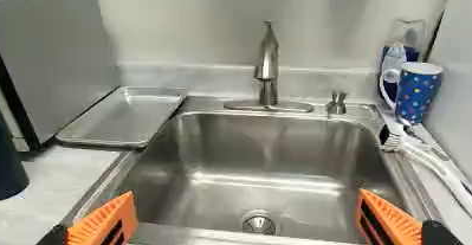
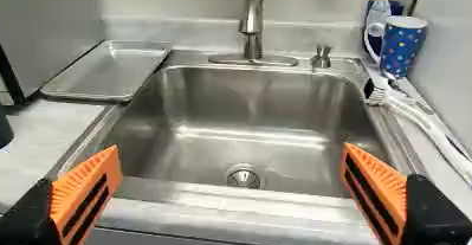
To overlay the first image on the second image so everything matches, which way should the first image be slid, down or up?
Up
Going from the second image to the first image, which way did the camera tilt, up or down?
Up
